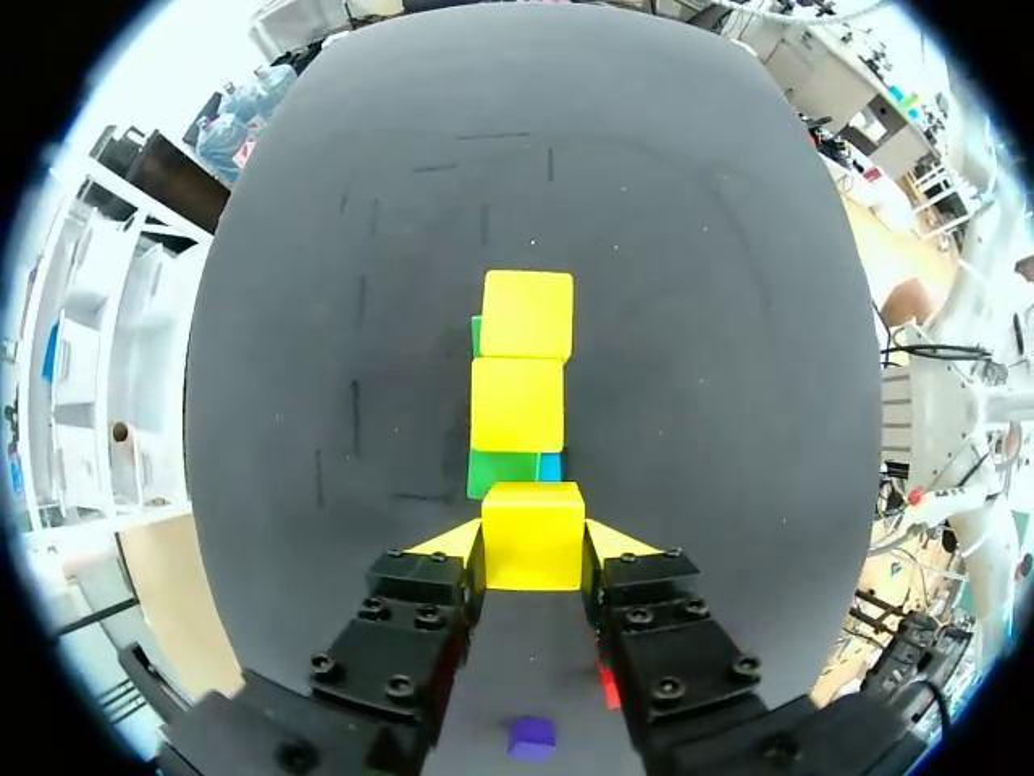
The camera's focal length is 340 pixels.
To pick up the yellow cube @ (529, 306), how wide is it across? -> 3.1 centimetres.
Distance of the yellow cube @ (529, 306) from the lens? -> 11.3 centimetres.
